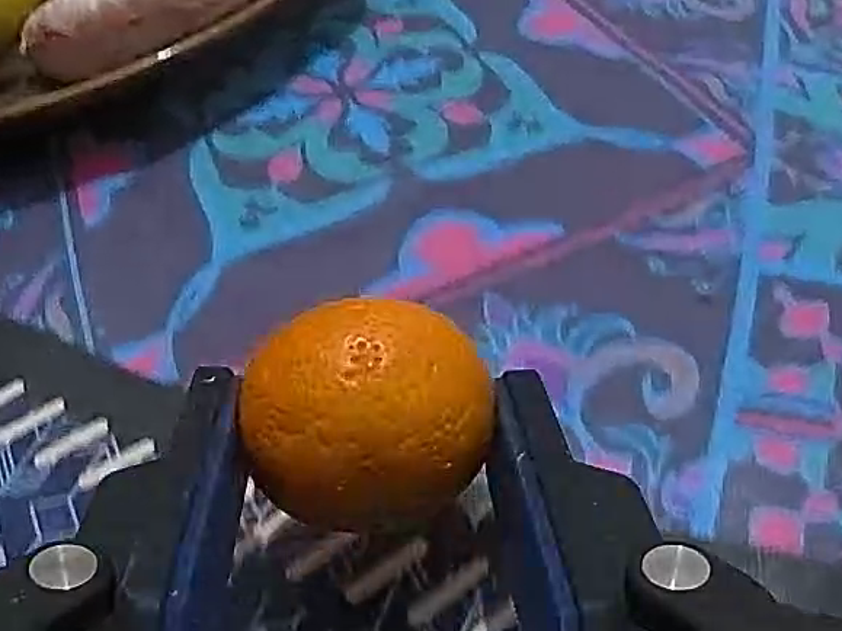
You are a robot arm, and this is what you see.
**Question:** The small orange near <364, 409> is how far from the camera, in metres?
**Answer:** 0.104

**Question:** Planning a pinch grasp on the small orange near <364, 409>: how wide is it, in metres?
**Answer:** 0.032

